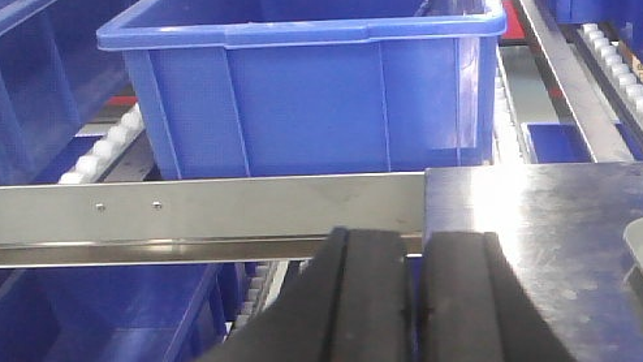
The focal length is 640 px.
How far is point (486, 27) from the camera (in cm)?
53.7
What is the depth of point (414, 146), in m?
0.599
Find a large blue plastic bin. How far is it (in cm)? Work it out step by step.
Position in the image: (288, 56)
Edges: (126, 58), (495, 45)
Size in pixels = sqrt((495 - 126)^2 + (58 - 45)^2) = 369 px
Real size: about 31.9 cm
Depth = focal length * real size / size in pixels = 640 * 31.9 / 369 = 55.3 cm
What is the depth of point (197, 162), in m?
0.616
